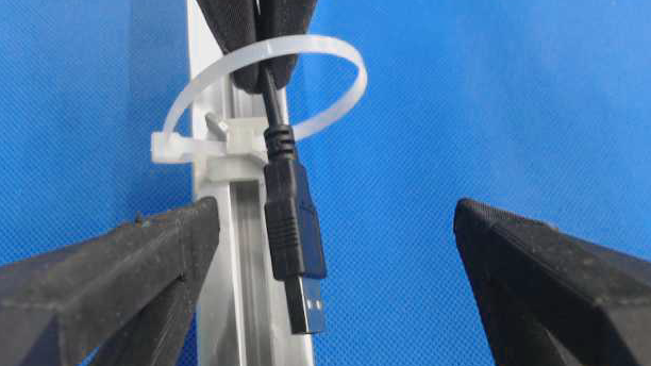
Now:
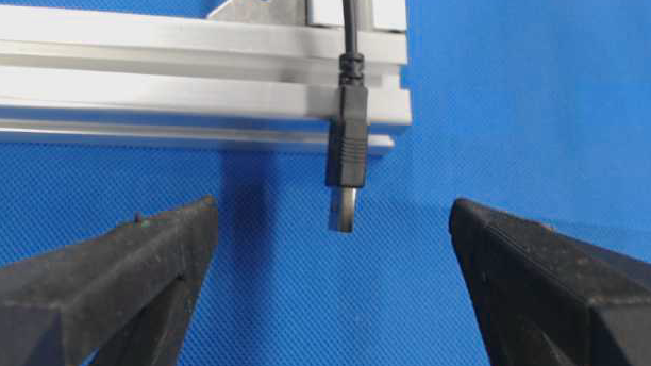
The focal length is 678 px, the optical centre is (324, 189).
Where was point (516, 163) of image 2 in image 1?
out of view
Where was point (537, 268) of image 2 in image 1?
on the gripper
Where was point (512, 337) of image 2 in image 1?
on the gripper
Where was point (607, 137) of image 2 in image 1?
out of view
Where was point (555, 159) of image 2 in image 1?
out of view
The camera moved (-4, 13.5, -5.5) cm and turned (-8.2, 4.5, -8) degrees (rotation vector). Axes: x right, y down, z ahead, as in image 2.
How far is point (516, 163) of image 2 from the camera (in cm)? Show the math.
In image 1: out of view, so can't triangulate
Depth by eye ~ 21.8 cm
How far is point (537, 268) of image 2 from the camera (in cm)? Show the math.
In image 1: it moves with the camera, so can't triangulate
Depth by eye ~ 10.6 cm
